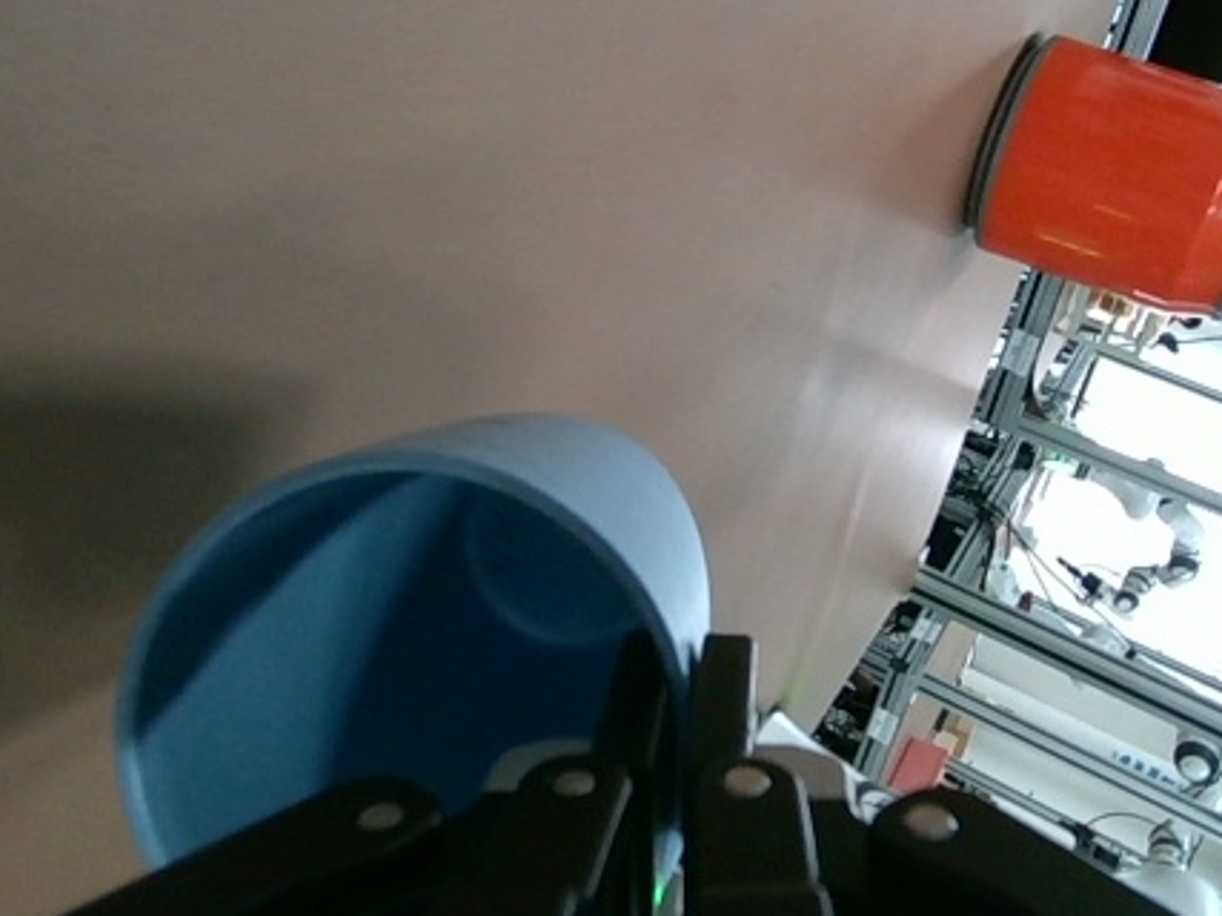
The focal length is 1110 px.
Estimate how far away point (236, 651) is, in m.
0.173
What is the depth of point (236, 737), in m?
0.170
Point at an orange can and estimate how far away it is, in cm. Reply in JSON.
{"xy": [1126, 178], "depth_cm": 80.0}
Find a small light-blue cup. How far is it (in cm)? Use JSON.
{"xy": [413, 611], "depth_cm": 21.6}
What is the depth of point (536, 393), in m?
0.346
